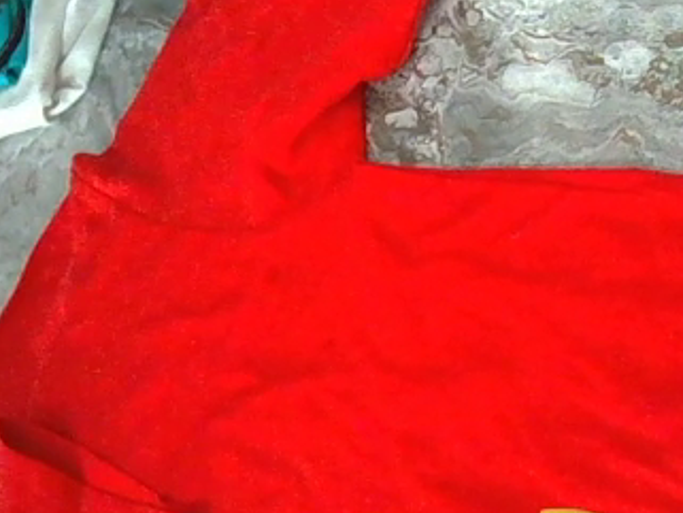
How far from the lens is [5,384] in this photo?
453 mm

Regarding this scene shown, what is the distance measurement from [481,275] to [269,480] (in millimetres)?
115

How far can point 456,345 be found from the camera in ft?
0.895

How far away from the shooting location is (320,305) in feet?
1.050

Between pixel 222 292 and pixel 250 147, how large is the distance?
0.207 ft

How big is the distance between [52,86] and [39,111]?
1.6 centimetres

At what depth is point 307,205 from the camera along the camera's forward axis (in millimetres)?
336

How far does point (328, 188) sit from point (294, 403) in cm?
8.3

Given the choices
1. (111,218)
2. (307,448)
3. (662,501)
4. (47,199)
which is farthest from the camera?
(47,199)

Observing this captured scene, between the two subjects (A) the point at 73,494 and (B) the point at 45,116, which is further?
(B) the point at 45,116

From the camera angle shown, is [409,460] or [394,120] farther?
[394,120]

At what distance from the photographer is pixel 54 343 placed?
43.7cm

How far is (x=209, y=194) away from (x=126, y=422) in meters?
0.107

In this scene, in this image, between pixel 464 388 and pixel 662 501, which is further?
pixel 464 388

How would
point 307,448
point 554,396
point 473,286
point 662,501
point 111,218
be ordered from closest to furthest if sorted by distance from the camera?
1. point 662,501
2. point 554,396
3. point 473,286
4. point 307,448
5. point 111,218

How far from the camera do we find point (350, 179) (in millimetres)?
323

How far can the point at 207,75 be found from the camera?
407 millimetres

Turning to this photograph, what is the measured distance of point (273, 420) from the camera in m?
0.323

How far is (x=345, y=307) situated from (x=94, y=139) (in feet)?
0.755

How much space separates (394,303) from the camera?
29.4cm

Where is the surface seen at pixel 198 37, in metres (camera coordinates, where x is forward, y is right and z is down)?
(0.419, -0.069, -0.108)

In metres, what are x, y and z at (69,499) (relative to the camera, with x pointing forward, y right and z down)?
(0.385, -0.118, 0.106)

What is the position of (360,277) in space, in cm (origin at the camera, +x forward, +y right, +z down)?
(30.8, 0.8, 0.8)
